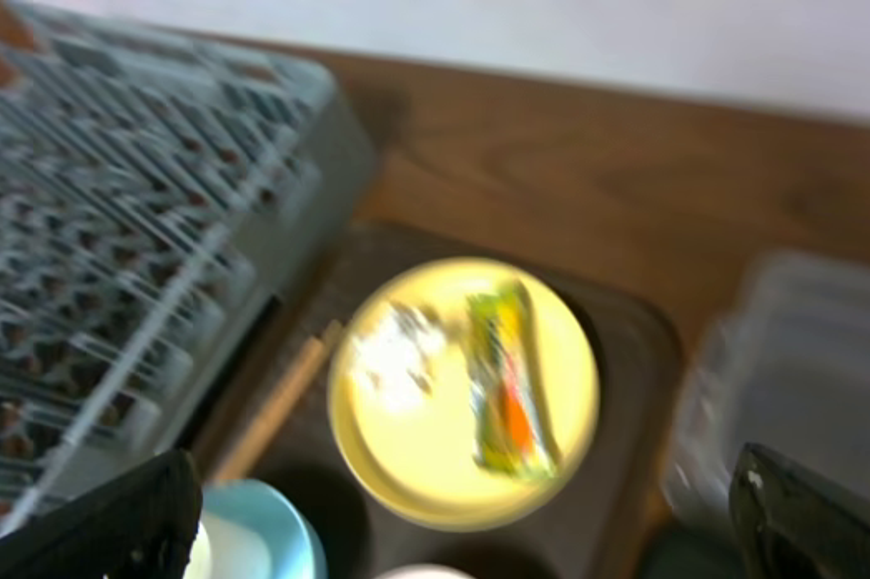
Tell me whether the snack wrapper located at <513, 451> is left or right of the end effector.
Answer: right
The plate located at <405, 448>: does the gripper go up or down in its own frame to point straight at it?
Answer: down
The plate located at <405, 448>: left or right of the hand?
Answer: left
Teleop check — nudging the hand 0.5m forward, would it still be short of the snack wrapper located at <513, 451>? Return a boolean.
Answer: false
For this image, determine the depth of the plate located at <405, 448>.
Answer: around 0.377m
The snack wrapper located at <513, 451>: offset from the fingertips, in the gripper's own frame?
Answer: right by 0.037m / down by 0.168m / forward by 0.209m
